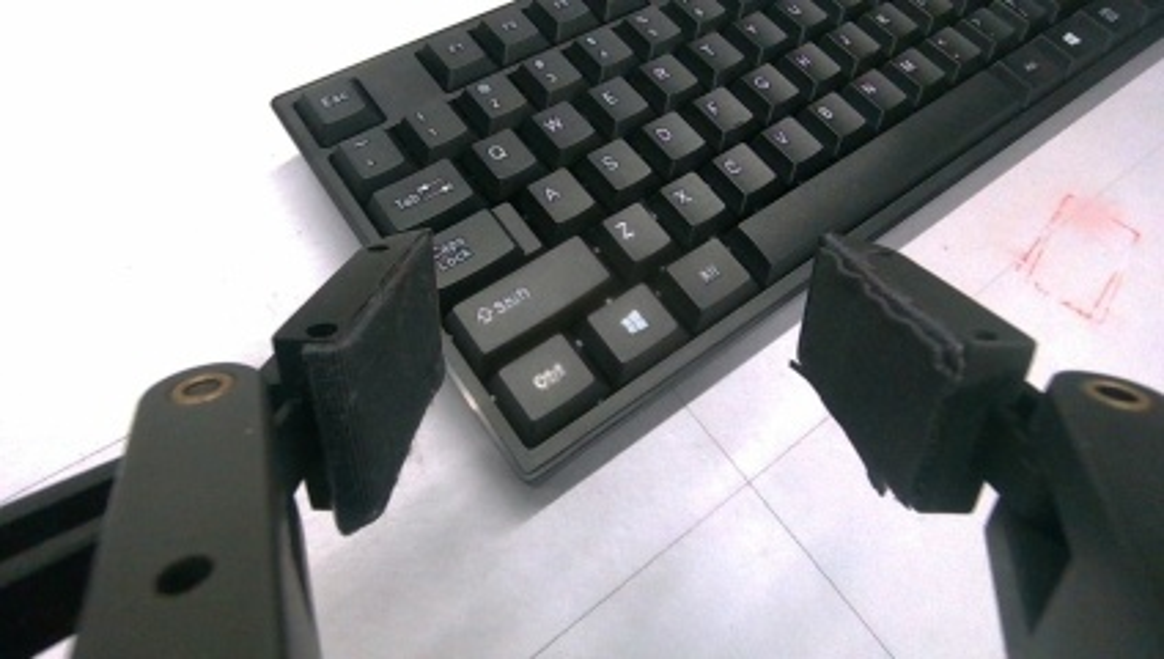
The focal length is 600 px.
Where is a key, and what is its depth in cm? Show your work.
Location: (550, 289)
Edges: (458, 346), (596, 261)
Size in the image = √((596 - 458)² + (346 - 261)²) = 162 px
Physical size ≈ 3.8 cm
Distance = focal length × physical size / size in the image = 600 × 3.8 / 162 = 14.1 cm
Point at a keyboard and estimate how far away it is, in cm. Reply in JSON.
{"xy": [627, 146], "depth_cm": 16.0}
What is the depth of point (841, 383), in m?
0.10
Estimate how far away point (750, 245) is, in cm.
15.1
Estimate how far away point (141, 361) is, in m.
0.14
